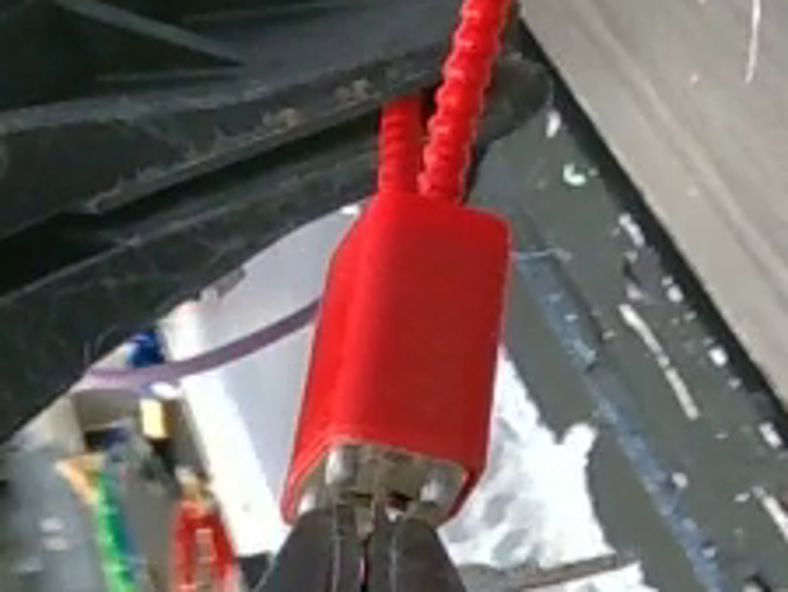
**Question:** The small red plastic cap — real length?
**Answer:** 1.3 inches

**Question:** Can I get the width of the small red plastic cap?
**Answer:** 0.8 inches

